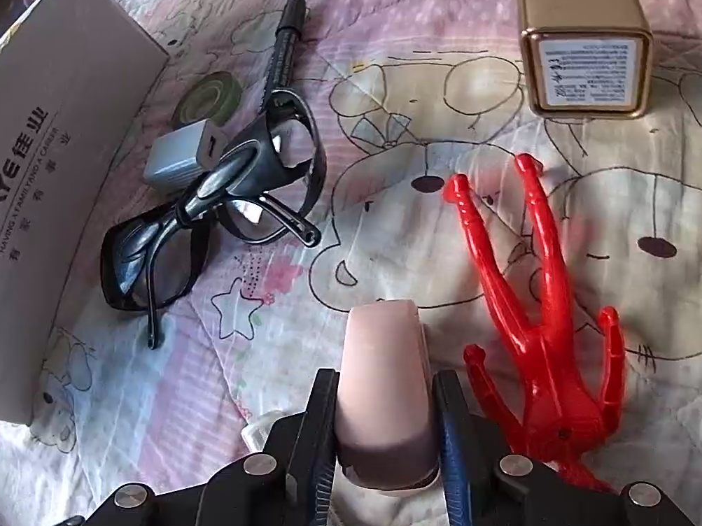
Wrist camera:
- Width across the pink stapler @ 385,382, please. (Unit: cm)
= 2.4
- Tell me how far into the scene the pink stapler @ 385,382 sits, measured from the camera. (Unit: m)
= 0.104
